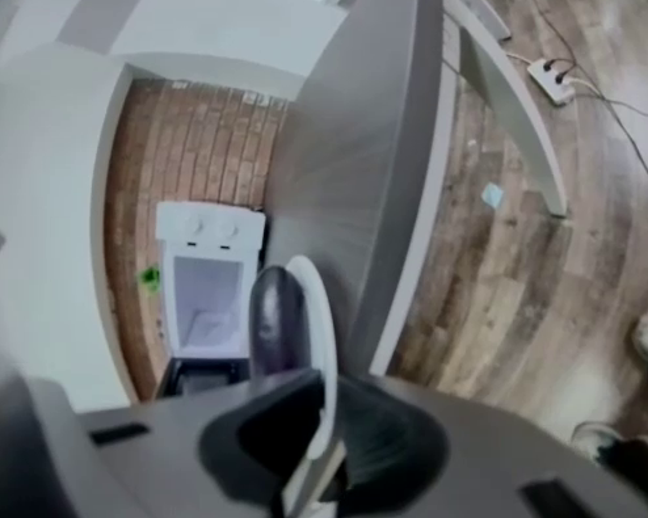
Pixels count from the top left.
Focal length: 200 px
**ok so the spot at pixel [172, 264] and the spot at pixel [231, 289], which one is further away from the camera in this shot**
the spot at pixel [231, 289]

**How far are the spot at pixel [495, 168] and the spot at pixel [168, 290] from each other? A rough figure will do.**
around 115 cm

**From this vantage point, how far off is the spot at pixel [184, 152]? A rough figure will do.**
around 65 cm

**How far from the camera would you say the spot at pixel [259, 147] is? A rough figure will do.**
around 75 cm

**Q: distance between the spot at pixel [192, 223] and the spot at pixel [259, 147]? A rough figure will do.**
around 53 cm

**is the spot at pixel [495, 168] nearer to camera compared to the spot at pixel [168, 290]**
no

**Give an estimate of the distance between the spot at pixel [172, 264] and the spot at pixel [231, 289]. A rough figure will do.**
around 34 cm

